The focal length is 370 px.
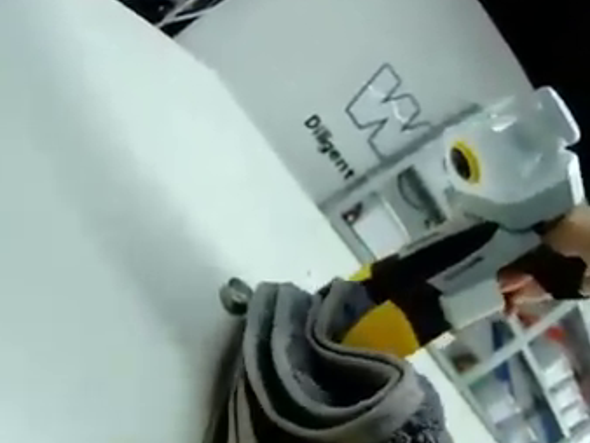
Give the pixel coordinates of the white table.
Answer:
[21, 313]

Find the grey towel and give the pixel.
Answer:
[301,400]

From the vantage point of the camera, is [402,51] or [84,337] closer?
[84,337]

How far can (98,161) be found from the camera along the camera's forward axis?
182mm

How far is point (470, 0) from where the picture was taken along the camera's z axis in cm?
229.8

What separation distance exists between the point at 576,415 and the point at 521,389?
689 millimetres

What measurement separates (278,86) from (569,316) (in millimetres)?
2925

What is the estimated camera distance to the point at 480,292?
0.195m

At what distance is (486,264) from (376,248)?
7.314ft

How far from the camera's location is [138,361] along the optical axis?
119mm

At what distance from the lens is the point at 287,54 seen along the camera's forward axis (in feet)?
8.074

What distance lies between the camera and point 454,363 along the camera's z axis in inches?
111.04

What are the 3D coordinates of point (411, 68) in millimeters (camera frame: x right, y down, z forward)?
(767, -1149, 2470)

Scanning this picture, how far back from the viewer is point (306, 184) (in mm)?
2681

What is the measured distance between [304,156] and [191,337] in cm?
253.8

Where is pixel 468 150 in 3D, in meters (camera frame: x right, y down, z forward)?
(0.098, -0.045, 0.198)

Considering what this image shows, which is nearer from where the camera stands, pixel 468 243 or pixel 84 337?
pixel 84 337

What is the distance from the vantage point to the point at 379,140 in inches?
102.19

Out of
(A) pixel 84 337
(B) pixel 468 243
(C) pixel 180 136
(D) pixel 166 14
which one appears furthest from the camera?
(D) pixel 166 14
